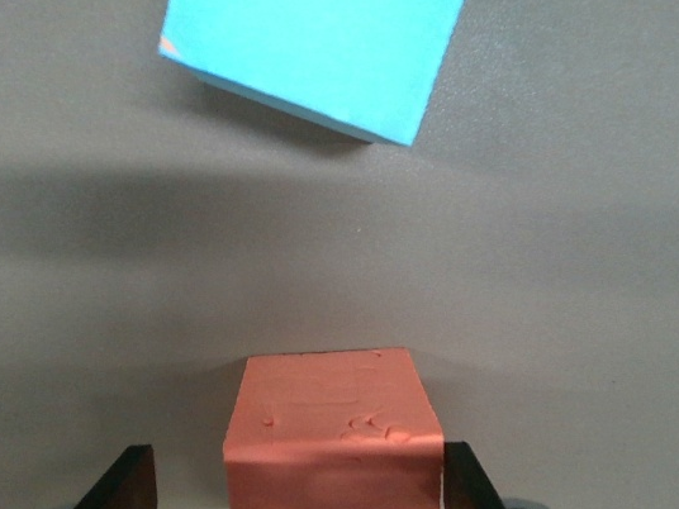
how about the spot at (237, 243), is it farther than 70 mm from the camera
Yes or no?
Yes
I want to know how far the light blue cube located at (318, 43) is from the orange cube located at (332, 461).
106 mm
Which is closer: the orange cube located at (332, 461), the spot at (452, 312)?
The orange cube located at (332, 461)
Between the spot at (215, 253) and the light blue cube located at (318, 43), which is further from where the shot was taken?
The spot at (215, 253)
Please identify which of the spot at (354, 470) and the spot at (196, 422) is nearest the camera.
The spot at (354, 470)
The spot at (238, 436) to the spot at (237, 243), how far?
69 mm
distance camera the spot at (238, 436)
135 mm
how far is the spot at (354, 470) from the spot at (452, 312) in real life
78 mm
